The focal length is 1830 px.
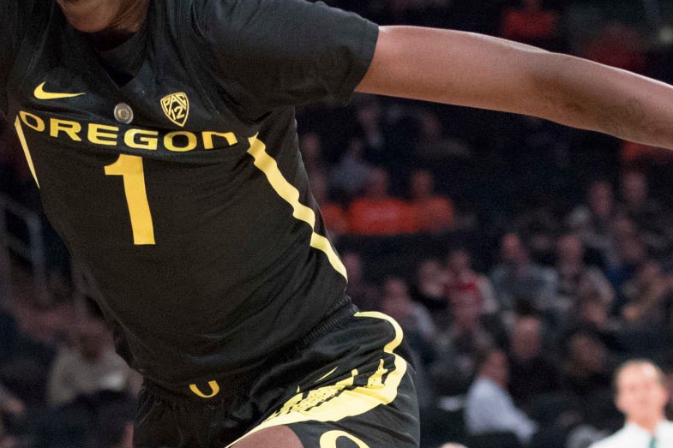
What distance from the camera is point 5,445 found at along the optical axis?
11286mm

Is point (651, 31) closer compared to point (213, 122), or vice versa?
point (213, 122)

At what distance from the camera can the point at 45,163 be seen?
3801 mm

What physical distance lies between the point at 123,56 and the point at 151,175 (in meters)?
0.25

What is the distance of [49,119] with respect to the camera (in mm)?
3711

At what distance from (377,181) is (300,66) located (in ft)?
37.0

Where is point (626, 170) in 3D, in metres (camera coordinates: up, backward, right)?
(0.47, -16.01, 2.51)

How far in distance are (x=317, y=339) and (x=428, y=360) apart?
8.86 m

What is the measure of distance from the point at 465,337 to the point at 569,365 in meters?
0.75

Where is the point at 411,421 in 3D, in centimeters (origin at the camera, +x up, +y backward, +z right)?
(-41, -384, 16)

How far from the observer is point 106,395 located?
11913 mm

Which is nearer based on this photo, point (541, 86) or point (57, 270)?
point (541, 86)

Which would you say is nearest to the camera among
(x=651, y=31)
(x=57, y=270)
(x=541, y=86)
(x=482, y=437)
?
(x=541, y=86)

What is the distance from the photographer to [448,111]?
1715 cm

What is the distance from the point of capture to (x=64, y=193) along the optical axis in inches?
149

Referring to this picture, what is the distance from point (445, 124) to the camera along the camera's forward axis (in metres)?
16.8

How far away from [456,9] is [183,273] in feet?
46.0

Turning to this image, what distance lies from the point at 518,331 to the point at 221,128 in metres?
9.18

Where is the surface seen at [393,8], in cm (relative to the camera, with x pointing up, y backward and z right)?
(202, -1730, 54)

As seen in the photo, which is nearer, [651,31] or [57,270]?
[57,270]

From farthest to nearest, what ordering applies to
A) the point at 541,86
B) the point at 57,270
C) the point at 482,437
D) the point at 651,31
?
the point at 651,31
the point at 57,270
the point at 482,437
the point at 541,86

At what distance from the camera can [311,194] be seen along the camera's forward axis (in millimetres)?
4034

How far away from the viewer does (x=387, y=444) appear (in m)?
3.69
